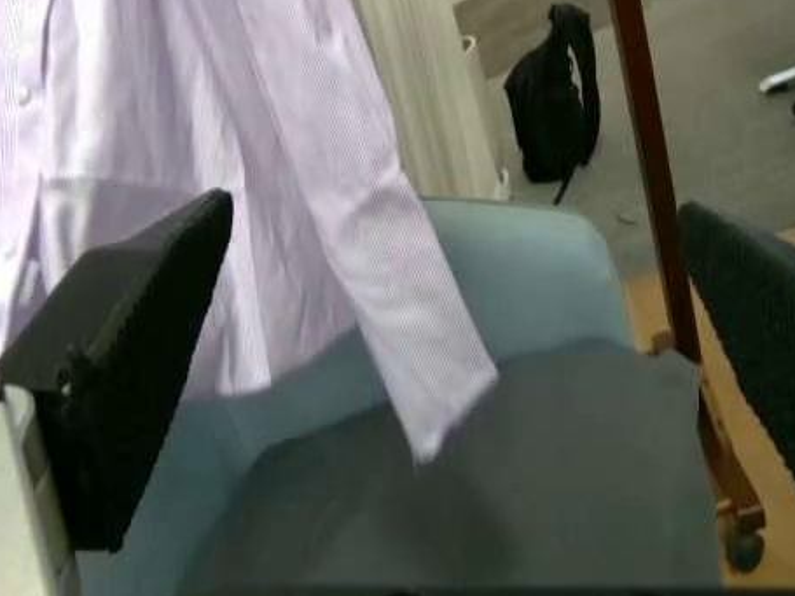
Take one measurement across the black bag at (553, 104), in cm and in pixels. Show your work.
True size ≈ 29.3 cm
Edges: (511, 108), (598, 100)
Size in pixels = √((598 − 511)² + (108 − 100)²) = 87 px
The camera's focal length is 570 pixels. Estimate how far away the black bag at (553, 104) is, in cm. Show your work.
Distance from the camera = focal length × true size / size in pixels = 570 × 29.3 / 87 = 192.0 cm
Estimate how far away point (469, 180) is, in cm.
130.6
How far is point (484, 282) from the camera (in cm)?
67.3
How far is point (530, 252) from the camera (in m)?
0.66
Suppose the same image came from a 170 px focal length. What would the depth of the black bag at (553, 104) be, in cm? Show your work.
Distance from the camera = focal length × true size / size in pixels = 170 × 29.3 / 87 = 57.3 cm
